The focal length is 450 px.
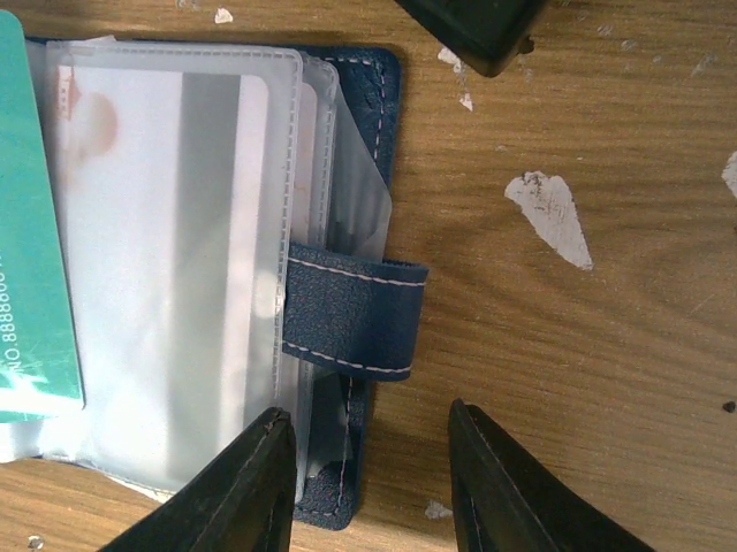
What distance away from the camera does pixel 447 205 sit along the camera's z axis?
0.09 meters

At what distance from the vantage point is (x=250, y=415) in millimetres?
93

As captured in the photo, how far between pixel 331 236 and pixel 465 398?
45 millimetres

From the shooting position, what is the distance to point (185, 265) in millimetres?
90

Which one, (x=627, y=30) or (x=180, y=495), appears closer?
(x=180, y=495)

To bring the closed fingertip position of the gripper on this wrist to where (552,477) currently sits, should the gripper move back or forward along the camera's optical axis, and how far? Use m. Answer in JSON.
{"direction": "back", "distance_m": 0.032}

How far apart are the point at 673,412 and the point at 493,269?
1.78 inches

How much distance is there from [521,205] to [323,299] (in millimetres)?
43

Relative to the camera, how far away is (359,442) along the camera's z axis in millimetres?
100

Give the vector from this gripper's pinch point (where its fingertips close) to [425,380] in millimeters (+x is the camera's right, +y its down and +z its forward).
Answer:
(11, -11, 2)

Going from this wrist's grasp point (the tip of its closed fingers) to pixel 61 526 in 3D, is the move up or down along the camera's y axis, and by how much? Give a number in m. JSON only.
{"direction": "down", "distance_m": 0.034}

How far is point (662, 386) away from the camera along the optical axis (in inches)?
3.48

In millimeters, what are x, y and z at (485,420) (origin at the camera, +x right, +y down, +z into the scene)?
(21, 27, 84)

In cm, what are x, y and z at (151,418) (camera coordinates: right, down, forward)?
(-4.9, 3.1, 10.0)

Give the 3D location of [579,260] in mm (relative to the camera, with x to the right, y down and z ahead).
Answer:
(41, -3, 89)

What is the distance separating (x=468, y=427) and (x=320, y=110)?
0.212 ft

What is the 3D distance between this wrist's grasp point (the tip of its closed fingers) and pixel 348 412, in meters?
0.007

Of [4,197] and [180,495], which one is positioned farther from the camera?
[4,197]

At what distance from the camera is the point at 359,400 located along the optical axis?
0.322ft

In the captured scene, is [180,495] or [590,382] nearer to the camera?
[180,495]

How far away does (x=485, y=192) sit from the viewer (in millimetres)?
90

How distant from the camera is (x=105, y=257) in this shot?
9.5 centimetres

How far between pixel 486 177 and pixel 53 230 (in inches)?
3.64

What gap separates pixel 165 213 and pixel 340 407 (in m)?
0.05

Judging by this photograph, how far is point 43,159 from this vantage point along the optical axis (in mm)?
94
